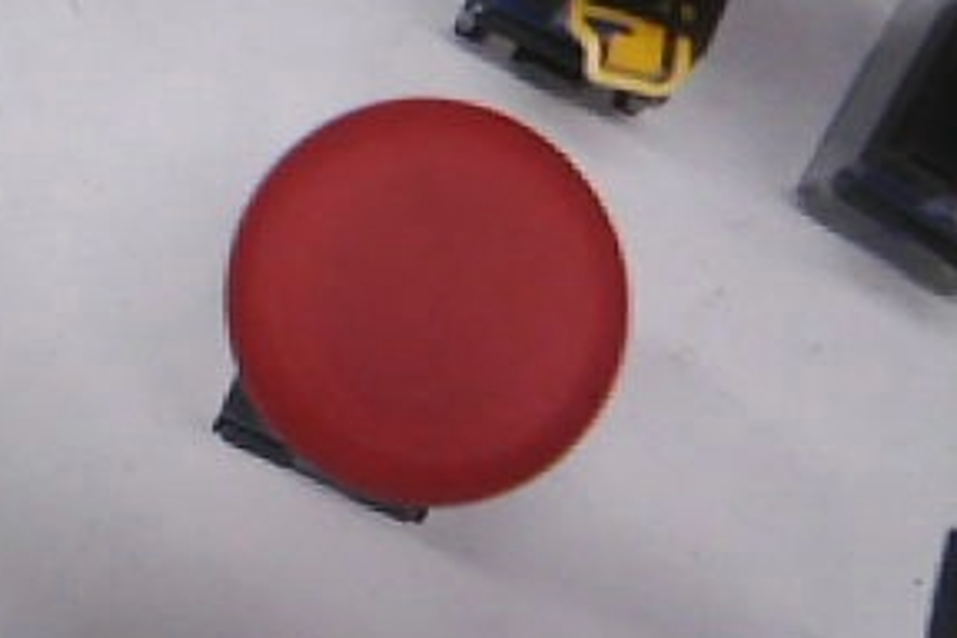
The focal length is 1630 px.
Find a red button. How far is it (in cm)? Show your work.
Location: (423, 267)
Edge pixels: (426, 101), (426, 503)
Size in pixels = 503 - 101 = 402 px
Actual size ≈ 3.8 cm
Depth = focal length · actual size / size in pixels = 1630 · 3.8 / 402 = 15.4 cm
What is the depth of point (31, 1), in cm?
22.7
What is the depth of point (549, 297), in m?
0.153
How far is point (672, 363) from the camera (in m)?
0.231
